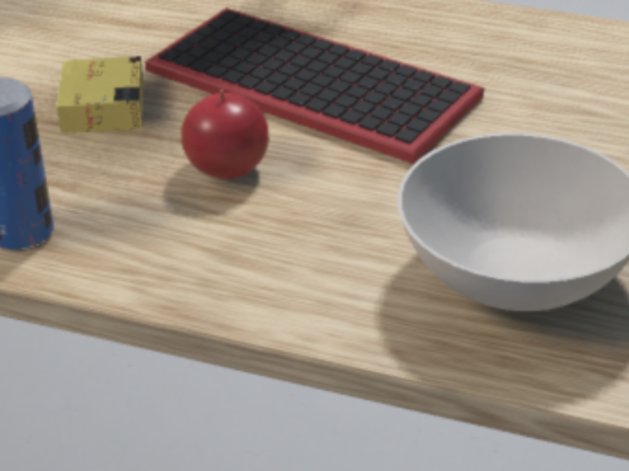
measured depth of the box at (x=101, y=95) = 1.176 m
depth of the can at (x=8, y=162) = 0.993 m
camera range to the bowl at (x=521, y=218) = 1.049 m
lens-to-pixel (x=455, y=99) distance = 1.182 m
distant one of pixel (x=80, y=0), pixel (x=486, y=140) = pixel (x=80, y=0)
the keyboard at (x=319, y=82) distance from viewpoint = 1.211 m
depth to pixel (x=322, y=56) = 1.249 m
d(the can at (x=8, y=162), the box at (x=101, y=95)) = 0.200 m
